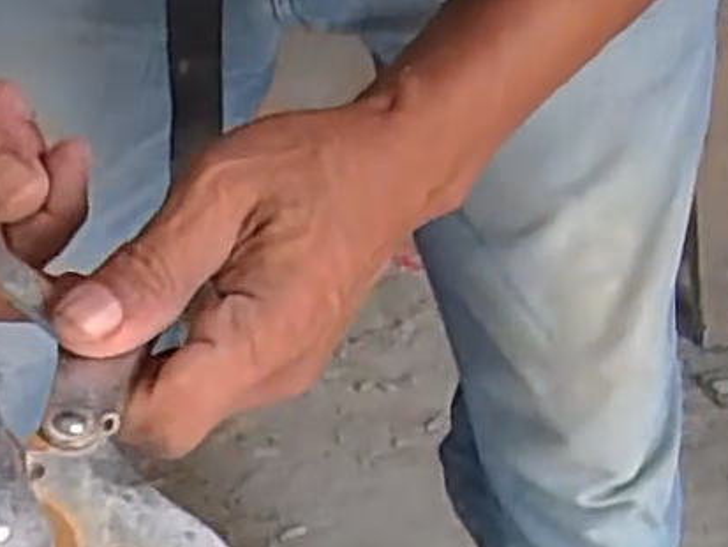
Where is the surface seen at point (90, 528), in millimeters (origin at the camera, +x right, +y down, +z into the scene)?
(-61, 57, 251)

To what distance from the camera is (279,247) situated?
299 millimetres

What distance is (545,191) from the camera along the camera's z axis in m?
0.524

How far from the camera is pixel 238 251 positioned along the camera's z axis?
302 millimetres

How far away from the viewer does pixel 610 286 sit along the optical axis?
529 mm

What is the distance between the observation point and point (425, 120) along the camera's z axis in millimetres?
336

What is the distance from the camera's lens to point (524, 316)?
53.0 centimetres

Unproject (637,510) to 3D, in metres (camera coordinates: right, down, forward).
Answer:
(0.140, 0.121, 0.568)

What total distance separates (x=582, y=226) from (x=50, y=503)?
0.333 m

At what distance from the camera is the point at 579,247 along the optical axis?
52.6 cm

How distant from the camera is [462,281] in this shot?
1.787ft

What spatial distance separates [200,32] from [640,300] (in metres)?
0.239

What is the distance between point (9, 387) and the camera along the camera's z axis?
2.072 feet

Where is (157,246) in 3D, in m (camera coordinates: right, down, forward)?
(-0.054, -0.007, 0.294)
